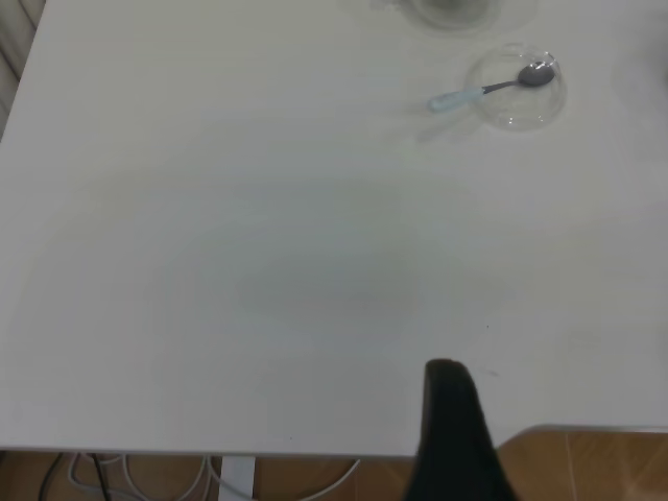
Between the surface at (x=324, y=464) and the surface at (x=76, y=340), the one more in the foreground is the surface at (x=76, y=340).
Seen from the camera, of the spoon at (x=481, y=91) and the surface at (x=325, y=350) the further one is the spoon at (x=481, y=91).
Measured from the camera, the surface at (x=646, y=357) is 475 mm away.
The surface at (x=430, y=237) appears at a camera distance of 517 mm.
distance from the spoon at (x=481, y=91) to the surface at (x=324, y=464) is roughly 959 mm
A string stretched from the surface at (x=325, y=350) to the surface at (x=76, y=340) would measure 186 mm.
